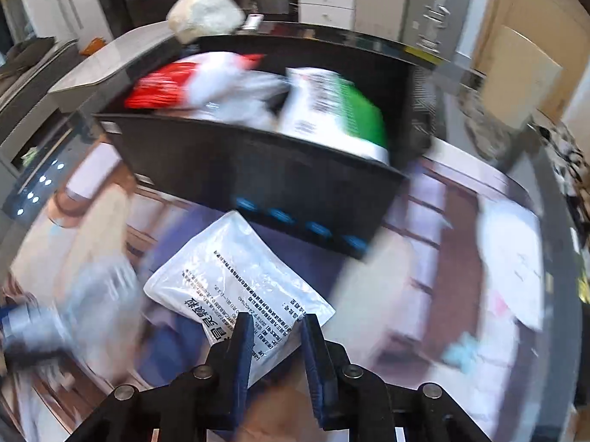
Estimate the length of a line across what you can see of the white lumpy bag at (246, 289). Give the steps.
True size ≈ 5.7 cm
Edge pixels: (204, 332), (278, 259)
Size in pixels = √((278 − 204)² + (332 − 259)²) = 104 px
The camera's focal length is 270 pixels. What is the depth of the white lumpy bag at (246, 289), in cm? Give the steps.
Distance from the camera = focal length × true size ÷ size in pixels = 270 × 5.7 ÷ 104 = 14.8 cm
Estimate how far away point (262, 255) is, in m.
0.146
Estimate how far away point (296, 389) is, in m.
0.126
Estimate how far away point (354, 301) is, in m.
0.143
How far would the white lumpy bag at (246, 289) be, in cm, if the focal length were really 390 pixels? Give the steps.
Distance from the camera = focal length × true size ÷ size in pixels = 390 × 5.7 ÷ 104 = 21.4 cm
